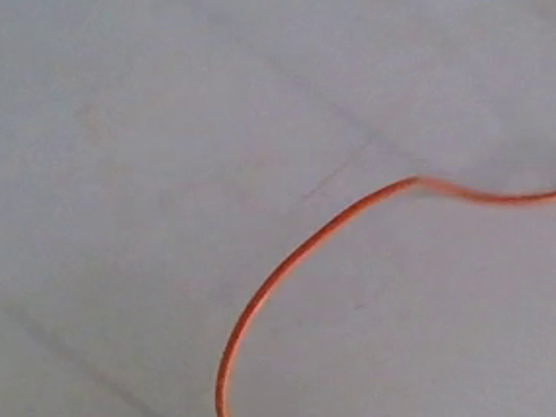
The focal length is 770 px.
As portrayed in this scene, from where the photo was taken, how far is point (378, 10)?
168 millimetres

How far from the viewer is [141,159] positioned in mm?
152

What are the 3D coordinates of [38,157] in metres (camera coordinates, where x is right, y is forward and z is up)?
(-0.044, 0.148, 0.009)

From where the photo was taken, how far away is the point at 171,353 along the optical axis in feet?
0.488

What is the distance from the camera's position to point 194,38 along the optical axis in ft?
0.518

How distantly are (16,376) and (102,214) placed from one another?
1.28 inches

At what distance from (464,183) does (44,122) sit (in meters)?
0.087

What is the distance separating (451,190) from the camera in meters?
0.166

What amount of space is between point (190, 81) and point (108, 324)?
5.0cm

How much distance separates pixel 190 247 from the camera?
152mm

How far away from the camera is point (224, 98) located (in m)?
0.158

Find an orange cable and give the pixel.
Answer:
(519, 194)

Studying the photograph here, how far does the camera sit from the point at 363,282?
159 mm

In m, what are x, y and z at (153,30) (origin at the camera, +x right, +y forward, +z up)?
(-0.024, 0.156, 0.035)

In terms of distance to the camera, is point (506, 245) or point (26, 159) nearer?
point (26, 159)
